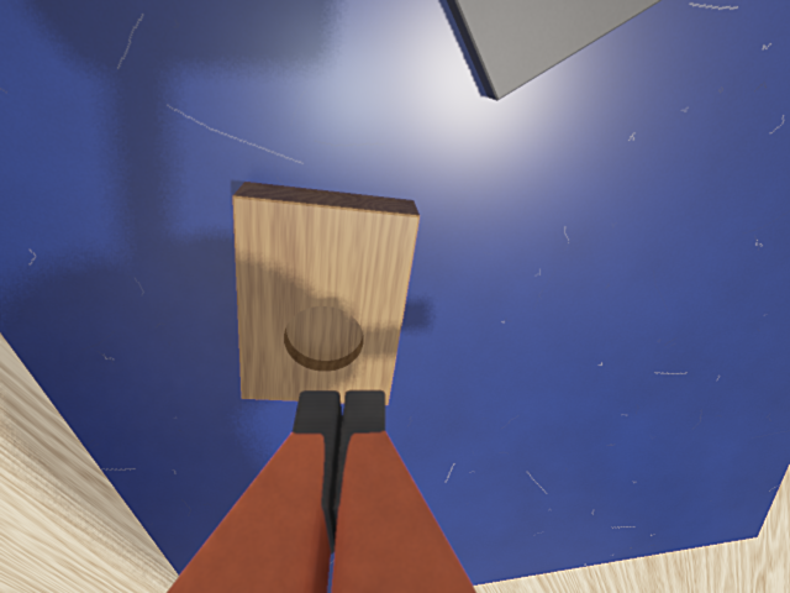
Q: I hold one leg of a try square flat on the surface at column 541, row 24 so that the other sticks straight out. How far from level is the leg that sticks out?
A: 90°.
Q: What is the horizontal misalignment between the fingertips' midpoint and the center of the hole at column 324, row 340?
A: 1.0 cm.
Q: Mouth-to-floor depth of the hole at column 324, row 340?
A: 0.6 cm.
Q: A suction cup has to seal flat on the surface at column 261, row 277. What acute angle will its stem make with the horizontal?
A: 90°.
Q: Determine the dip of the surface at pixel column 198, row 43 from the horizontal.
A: 0°.
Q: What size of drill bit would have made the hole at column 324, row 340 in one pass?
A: 2.5 cm.
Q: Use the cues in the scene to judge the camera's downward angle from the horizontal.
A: 60°.
